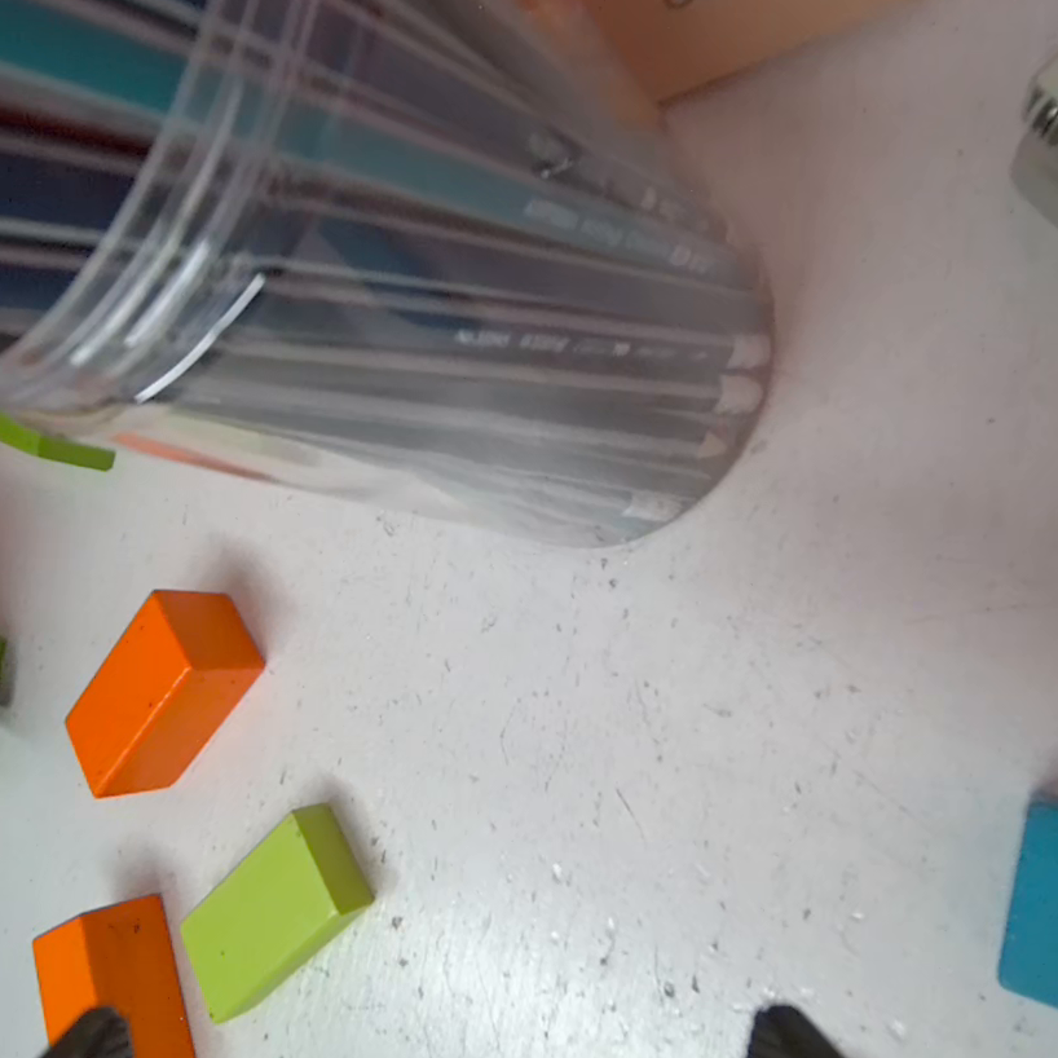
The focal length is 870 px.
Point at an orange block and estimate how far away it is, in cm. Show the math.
Location: (183, 665)
Endpoints: (89, 785), (230, 602)
Size in the image = sqrt((230 - 89)**2 + (785 - 602)**2) = 231 px
True size ~ 6.8 cm
Distance from the camera = focal length * true size / size in the image = 870 * 6.8 / 231 = 25.6 cm
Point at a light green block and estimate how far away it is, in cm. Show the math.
Location: (295, 891)
Endpoints: (231, 871), (311, 957)
Size in the image = sqrt((311 - 231)**2 + (957 - 871)**2) = 117 px
True size ~ 3.3 cm
Distance from the camera = focal length * true size / size in the image = 870 * 3.3 / 117 = 24.5 cm
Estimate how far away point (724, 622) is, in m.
0.191
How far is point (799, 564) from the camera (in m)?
0.183
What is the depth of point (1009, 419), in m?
0.163
